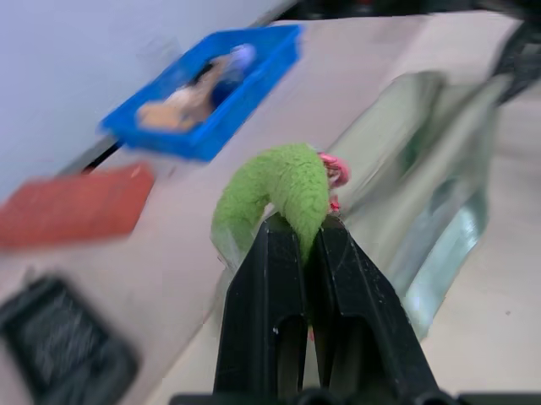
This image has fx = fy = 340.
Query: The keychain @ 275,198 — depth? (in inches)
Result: ~4 in
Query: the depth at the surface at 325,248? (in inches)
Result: ~3 in
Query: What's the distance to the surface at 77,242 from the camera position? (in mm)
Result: ~445 mm
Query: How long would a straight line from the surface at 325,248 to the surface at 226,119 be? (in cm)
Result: ~46 cm
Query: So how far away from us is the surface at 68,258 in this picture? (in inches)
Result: ~17 in
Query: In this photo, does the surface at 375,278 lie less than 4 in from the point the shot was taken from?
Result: Yes
